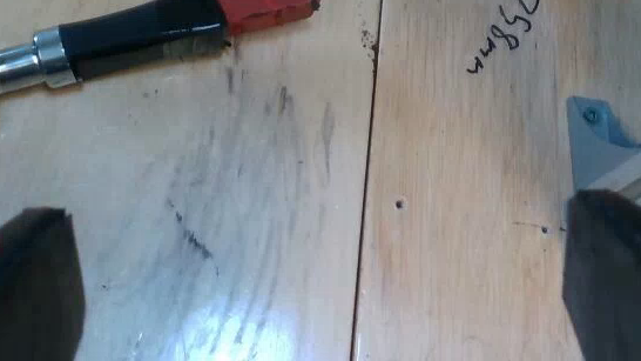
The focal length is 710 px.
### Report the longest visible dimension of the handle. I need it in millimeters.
It measures roughly 71 mm.

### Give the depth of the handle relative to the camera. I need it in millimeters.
I'd say 323 mm.

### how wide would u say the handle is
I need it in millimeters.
Approximately 26 mm.

